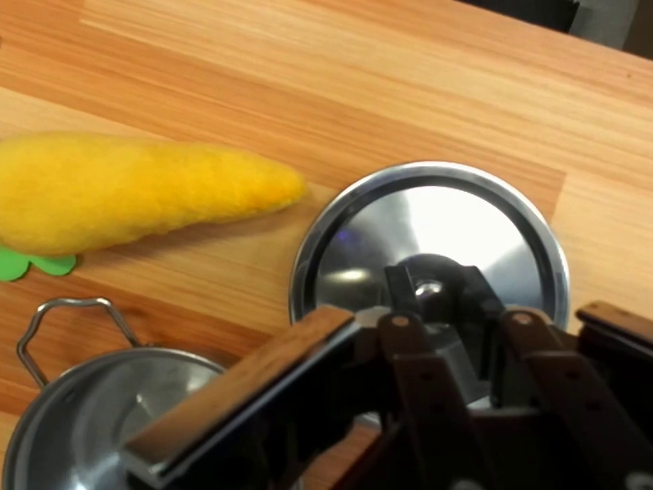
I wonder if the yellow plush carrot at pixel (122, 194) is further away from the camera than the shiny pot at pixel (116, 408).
no
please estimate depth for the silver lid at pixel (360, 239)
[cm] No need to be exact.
It's 18 centimeters away.
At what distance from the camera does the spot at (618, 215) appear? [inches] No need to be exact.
Approximately 7 inches.
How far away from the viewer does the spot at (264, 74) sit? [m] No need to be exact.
Depth: 0.19 meters.
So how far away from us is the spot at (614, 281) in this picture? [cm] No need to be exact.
19 centimeters, roughly.
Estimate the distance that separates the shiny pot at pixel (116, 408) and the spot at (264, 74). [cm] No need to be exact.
Just about 14 centimeters.
